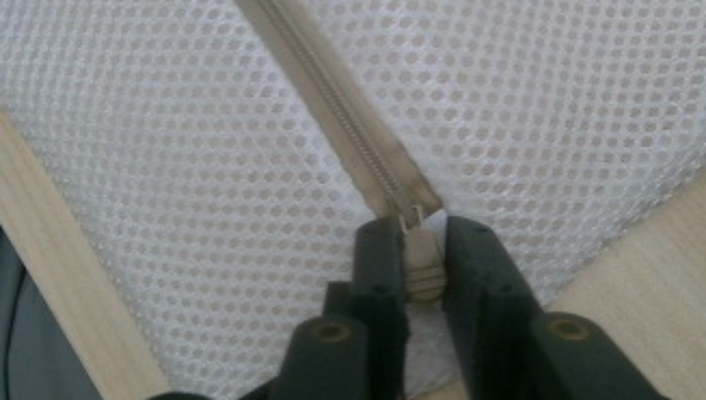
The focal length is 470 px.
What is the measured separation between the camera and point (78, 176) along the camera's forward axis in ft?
0.441

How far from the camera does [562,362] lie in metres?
0.059

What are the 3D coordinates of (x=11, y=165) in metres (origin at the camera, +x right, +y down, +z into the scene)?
(-0.107, -0.011, 0.153)

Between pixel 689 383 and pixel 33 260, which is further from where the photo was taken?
pixel 33 260

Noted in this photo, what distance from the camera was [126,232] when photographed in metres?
0.127

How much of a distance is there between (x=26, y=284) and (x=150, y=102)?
0.443 feet

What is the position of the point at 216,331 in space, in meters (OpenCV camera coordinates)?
(-0.032, 0.031, 0.112)

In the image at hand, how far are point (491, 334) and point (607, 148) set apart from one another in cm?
6.8

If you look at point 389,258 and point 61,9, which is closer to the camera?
point 389,258

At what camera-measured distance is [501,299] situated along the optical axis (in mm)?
71

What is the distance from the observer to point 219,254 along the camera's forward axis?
0.113 m

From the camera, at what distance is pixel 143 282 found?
0.406 ft

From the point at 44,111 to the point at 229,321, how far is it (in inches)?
3.39

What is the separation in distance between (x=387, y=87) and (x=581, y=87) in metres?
0.049

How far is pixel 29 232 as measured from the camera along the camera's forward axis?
148mm

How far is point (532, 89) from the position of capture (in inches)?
4.53

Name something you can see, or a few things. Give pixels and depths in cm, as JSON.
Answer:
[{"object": "beige zipper", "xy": [331, 102], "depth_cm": 11.8}]

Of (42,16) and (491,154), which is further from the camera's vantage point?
(42,16)
